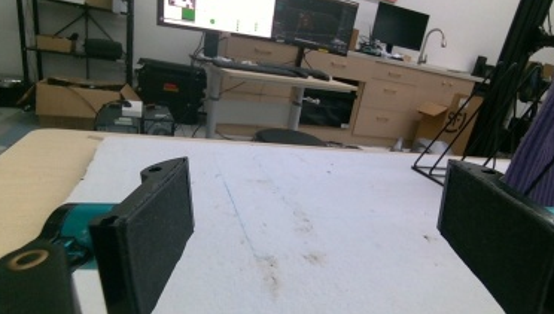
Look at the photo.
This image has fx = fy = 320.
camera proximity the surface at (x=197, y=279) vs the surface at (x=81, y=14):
the surface at (x=197, y=279)
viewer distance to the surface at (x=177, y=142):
444 millimeters
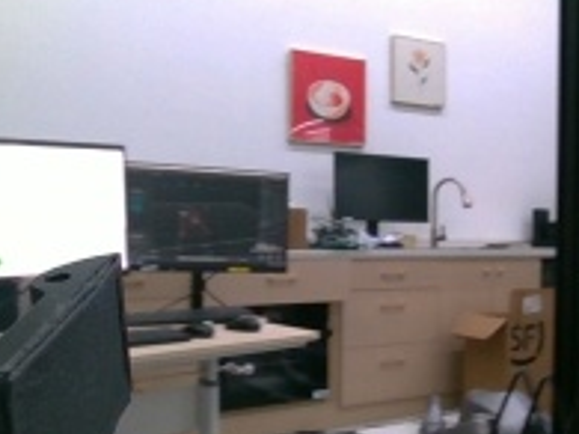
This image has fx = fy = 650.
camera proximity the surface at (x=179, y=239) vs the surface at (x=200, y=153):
the surface at (x=179, y=239)
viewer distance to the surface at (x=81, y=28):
3208 millimeters
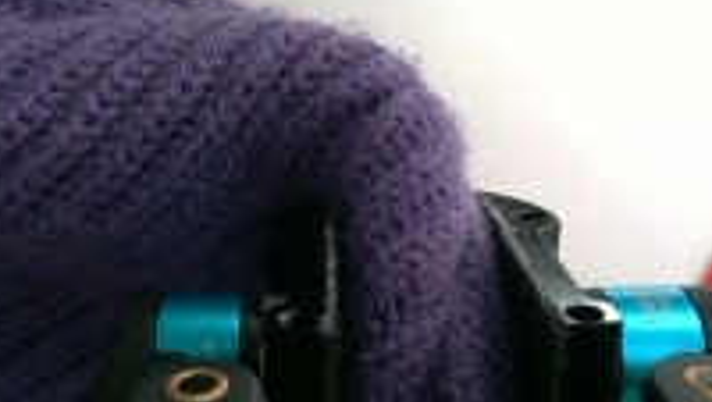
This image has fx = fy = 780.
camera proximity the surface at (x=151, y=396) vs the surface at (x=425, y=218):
the surface at (x=151, y=396)
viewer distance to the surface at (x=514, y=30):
3203 millimeters
